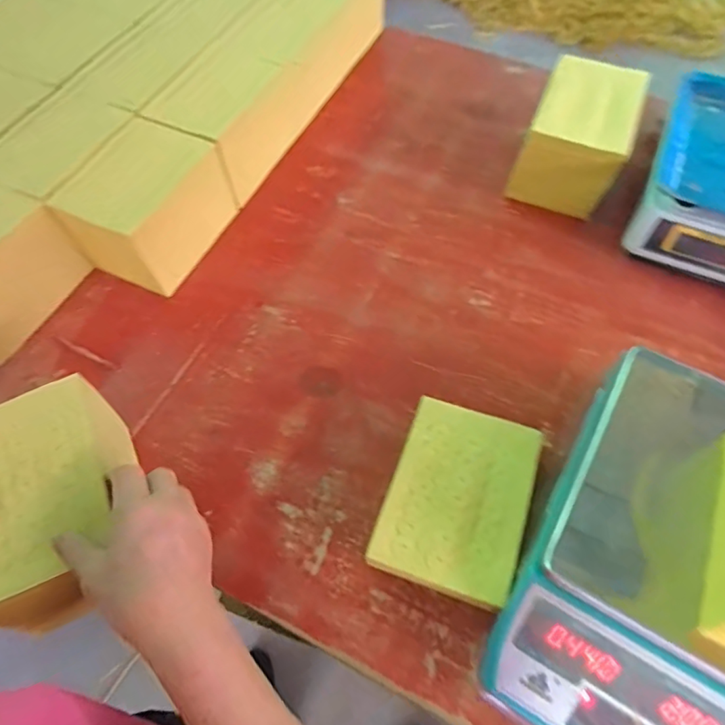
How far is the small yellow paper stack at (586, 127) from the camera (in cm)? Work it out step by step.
Endpoints: (609, 63), (549, 210)
Physical size ≈ 20.9 cm
Size in the image = √((609 − 549)² + (210 − 63)²) = 159 px
Focal length ≈ 520 px
Distance = focal length × physical size ÷ size in the image = 520 × 20.9 ÷ 159 = 68.4 cm
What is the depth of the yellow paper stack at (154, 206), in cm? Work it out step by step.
Endpoints: (91, 263), (213, 146)
Physical size ≈ 20.6 cm
Size in the image = √((213 − 91)² + (263 − 146)²) = 169 px
Distance = focal length × physical size ÷ size in the image = 520 × 20.6 ÷ 169 = 63.4 cm
